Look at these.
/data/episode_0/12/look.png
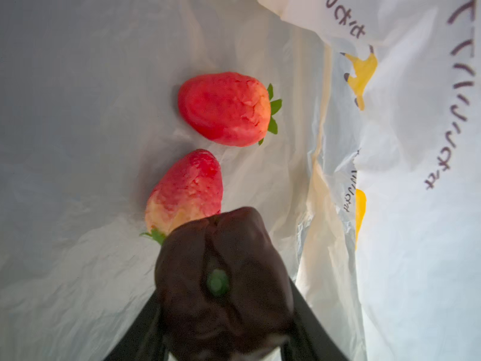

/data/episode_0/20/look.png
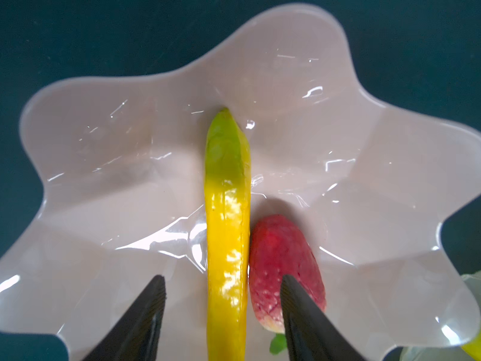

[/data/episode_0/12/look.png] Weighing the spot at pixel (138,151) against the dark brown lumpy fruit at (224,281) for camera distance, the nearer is the dark brown lumpy fruit at (224,281).
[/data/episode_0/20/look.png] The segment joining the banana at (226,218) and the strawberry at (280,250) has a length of 4.6 cm.
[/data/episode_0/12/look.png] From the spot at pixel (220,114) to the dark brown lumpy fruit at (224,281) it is 10.4 cm.
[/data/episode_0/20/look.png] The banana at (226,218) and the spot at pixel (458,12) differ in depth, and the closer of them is the banana at (226,218).
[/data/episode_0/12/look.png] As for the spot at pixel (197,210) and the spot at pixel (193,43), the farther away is the spot at pixel (193,43).
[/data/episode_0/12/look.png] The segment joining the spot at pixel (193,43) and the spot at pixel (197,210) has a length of 12.1 cm.
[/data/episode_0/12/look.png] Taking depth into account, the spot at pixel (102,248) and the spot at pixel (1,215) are 5.3 cm apart.
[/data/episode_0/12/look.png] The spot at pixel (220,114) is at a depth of 14.2 cm.
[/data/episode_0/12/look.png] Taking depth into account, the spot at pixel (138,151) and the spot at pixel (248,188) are 11.2 cm apart.
